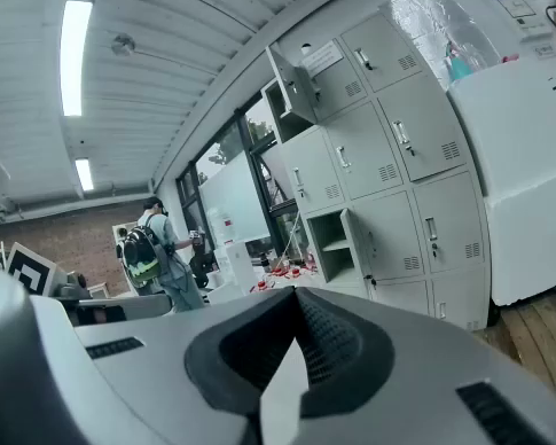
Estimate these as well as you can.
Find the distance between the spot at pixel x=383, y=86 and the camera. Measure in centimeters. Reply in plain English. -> The camera is 59 centimetres from the spot at pixel x=383, y=86.
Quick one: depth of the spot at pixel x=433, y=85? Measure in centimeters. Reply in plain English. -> Roughly 45 centimetres from the viewpoint.
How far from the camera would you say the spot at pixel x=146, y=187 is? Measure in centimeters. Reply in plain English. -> Close to 425 centimetres.
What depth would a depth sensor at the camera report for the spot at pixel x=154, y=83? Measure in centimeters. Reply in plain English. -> 149 centimetres.
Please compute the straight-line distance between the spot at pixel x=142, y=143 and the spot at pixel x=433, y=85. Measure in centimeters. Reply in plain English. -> About 394 centimetres, straight-line.
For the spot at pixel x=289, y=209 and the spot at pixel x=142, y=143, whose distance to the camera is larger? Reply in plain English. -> Farther: the spot at pixel x=142, y=143
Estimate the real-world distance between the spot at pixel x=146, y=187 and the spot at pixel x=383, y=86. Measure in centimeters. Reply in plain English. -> Around 561 centimetres.
